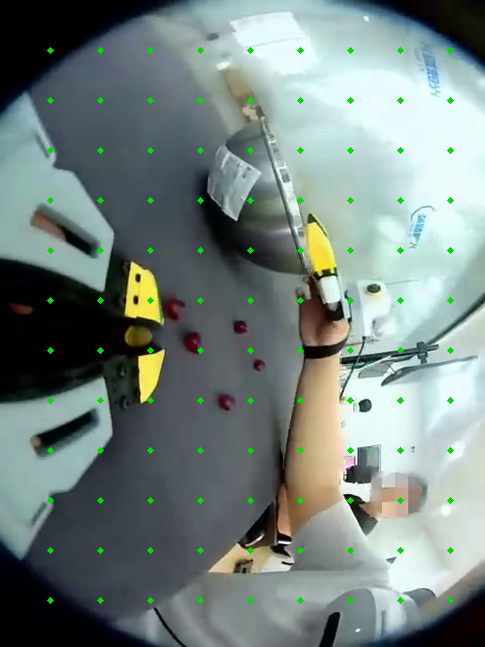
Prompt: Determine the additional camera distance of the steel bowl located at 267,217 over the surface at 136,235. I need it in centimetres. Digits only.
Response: 4

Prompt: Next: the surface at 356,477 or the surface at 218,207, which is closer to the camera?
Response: surface at 218,207

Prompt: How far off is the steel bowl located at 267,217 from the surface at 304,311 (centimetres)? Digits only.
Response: 21

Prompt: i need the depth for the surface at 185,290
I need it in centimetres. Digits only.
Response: 16

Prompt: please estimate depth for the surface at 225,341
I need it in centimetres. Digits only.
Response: 22

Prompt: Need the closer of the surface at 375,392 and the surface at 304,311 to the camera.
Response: surface at 304,311

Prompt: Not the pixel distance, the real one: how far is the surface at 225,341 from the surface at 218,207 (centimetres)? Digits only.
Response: 13

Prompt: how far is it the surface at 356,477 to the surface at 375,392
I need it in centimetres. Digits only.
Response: 160

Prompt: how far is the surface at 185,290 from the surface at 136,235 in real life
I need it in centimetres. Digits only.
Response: 6

